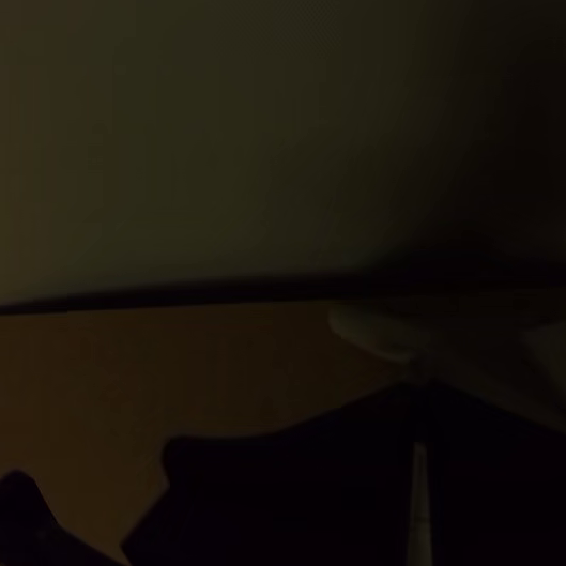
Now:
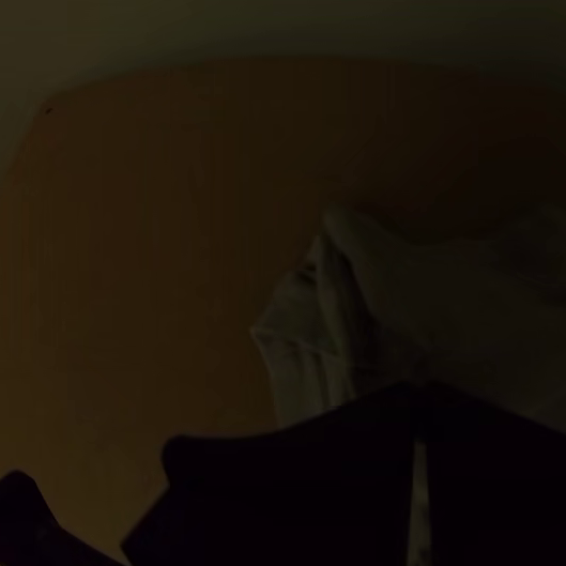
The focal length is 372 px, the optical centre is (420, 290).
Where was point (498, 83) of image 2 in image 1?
[523, 273]
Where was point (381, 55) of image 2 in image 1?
[357, 266]
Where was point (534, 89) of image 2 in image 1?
out of view
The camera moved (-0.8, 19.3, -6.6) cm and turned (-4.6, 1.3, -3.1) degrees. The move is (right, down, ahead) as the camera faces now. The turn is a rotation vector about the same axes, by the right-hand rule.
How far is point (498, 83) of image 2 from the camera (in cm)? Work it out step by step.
Same point in image 1: (523, 273)
Lens distortion: too large to triangulate
Depth by eye ≈ 35.3 cm
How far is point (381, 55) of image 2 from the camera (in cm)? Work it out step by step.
Same point in image 1: (357, 266)
Lens distortion: too large to triangulate
Depth by eye ≈ 31.0 cm
